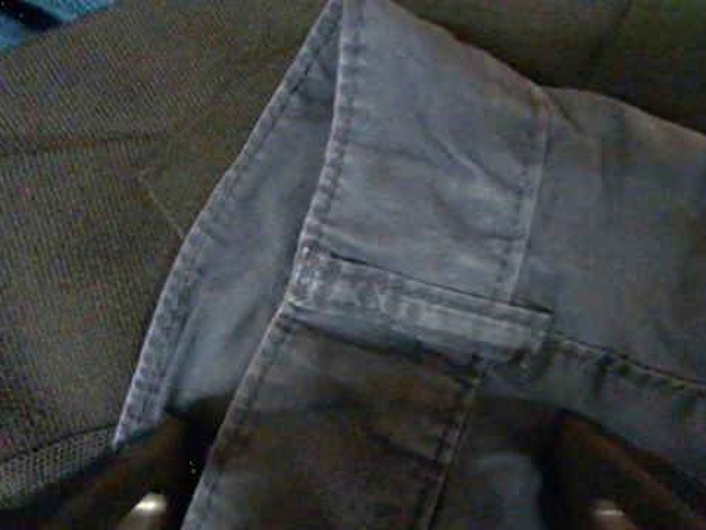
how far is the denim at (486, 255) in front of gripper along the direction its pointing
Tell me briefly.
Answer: Estimated 1.4 cm.
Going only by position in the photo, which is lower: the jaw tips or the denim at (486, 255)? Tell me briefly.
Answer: In the photo, the jaw tips appear lower than the denim at (486, 255).
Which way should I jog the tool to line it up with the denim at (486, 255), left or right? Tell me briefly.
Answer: Confirmed: right.
